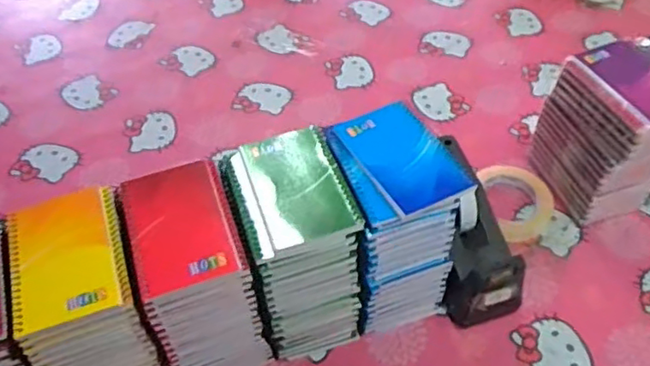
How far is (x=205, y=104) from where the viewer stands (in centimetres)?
91.8

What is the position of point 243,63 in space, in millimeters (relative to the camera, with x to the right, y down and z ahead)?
(-133, -196, 993)

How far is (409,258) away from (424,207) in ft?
0.21

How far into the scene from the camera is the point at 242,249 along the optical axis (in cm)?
52.3

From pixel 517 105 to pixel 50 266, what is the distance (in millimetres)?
671

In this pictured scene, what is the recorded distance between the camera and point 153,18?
1.07m

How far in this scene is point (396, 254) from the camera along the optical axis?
579 millimetres

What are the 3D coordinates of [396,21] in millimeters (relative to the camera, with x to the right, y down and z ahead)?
(123, -280, 1047)

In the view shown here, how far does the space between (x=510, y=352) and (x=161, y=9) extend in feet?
2.70

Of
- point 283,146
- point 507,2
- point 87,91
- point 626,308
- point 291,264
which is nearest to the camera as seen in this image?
point 291,264

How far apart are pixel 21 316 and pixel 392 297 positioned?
13.43 inches

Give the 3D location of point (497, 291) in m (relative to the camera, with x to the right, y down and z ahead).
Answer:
(0.182, 0.114, 0.641)

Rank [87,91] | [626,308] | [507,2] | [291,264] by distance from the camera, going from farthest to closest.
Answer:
1. [507,2]
2. [87,91]
3. [626,308]
4. [291,264]

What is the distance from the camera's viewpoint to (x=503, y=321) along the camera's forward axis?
2.214 ft

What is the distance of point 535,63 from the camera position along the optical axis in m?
0.96

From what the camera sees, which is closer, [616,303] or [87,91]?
[616,303]

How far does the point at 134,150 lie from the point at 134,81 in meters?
0.15

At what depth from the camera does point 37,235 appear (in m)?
0.53

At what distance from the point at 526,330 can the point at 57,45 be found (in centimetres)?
84.3

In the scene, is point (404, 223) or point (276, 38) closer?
point (404, 223)

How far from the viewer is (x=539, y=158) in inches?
31.27

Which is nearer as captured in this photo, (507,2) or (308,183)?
(308,183)

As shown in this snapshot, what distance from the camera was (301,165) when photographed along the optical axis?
1.933ft
